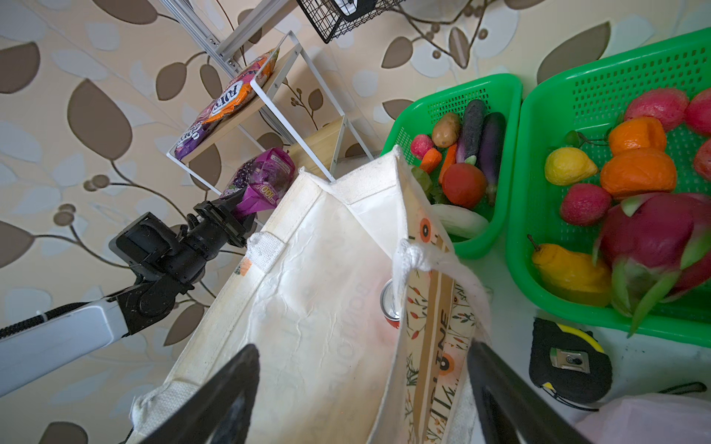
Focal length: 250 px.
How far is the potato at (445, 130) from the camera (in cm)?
51.4
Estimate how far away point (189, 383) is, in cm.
22.4
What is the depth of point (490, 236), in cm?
32.1
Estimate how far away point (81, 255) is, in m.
0.519
